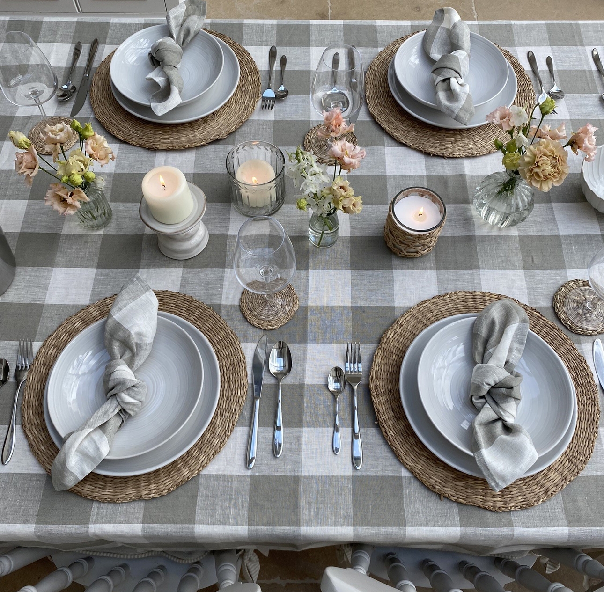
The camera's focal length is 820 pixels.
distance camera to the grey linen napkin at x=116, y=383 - 1.28 m.
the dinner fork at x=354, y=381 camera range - 1.35 m.
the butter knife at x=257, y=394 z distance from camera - 1.33 m.
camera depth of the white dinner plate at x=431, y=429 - 1.29 m.
